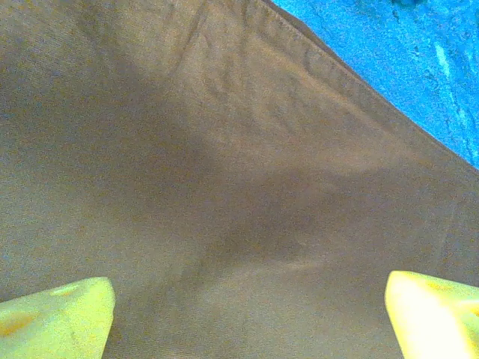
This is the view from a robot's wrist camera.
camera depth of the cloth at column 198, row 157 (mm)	159
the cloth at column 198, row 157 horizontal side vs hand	left
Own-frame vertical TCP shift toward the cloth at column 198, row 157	up
